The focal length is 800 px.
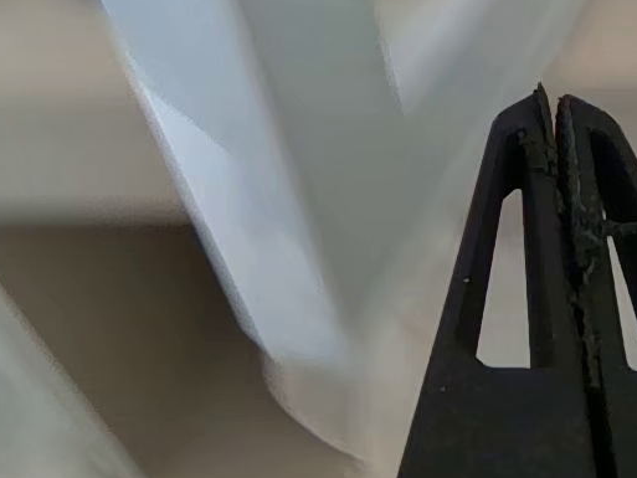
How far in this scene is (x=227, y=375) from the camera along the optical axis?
94.3 cm

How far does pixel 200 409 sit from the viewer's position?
3.022 feet

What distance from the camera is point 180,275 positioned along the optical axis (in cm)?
91.5

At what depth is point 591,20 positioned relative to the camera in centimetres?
41.6

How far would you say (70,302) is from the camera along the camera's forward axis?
75.3 cm

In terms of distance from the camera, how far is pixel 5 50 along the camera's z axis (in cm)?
53.2

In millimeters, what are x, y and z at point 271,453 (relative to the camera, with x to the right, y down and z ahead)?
(-41, 213, 860)

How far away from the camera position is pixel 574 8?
40.3 centimetres

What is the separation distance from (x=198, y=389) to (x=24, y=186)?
427mm

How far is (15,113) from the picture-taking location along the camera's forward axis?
50.6 centimetres

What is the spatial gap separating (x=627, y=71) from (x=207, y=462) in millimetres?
637

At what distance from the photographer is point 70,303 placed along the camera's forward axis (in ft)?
2.47

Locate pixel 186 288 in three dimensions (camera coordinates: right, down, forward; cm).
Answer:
(-13.5, 5.1, 92.7)

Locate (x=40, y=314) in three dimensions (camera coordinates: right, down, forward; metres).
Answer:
(-0.218, 0.058, 0.719)
